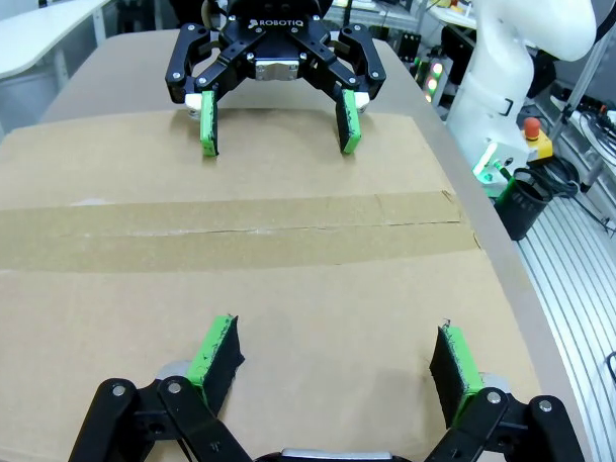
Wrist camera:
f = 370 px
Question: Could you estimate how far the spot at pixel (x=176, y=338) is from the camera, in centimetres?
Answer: about 15.1 cm

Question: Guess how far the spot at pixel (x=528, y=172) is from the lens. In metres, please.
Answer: about 0.563 m

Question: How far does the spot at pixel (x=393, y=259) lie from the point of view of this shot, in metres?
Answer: about 0.194 m

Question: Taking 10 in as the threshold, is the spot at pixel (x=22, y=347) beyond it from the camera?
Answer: nope

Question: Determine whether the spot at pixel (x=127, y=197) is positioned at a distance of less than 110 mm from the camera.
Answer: nope

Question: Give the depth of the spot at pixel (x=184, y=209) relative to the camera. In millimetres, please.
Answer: about 200 mm

